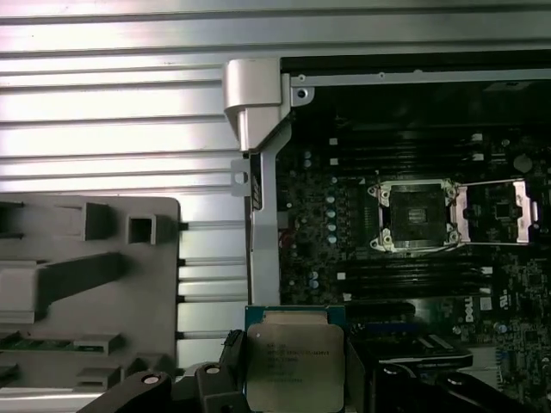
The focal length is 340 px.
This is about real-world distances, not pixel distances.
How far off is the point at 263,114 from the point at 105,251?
10.14 inches

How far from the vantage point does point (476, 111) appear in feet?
1.006

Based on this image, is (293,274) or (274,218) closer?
(274,218)

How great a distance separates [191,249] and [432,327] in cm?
26.9

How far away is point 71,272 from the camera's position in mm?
276

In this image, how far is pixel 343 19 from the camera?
1.246ft

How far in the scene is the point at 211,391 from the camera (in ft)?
0.315

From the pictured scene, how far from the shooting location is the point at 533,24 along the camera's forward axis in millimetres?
376

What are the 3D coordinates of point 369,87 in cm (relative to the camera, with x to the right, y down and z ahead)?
(6.1, -7.9, 21.7)

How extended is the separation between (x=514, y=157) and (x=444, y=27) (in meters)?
0.163

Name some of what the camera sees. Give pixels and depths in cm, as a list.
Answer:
- cpu (294, 362): 14.8 cm

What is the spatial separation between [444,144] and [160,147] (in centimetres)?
30.6

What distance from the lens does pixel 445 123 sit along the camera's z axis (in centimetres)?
34.5

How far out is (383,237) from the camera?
355mm

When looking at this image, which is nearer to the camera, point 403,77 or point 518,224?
point 403,77

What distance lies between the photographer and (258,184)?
0.224m

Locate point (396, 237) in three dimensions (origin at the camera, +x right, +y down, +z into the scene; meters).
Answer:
(0.127, 0.027, 0.355)

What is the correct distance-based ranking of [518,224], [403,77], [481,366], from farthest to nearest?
[481,366] → [518,224] → [403,77]
